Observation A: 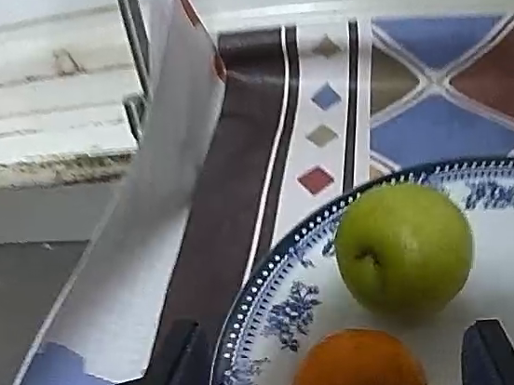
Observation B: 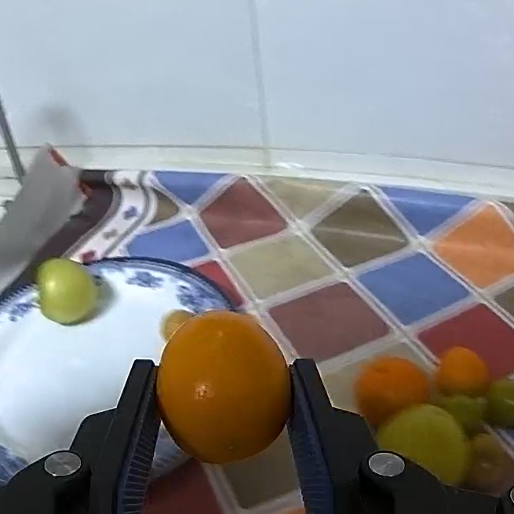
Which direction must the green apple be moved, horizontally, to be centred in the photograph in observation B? right
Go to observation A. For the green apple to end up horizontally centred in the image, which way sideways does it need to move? left
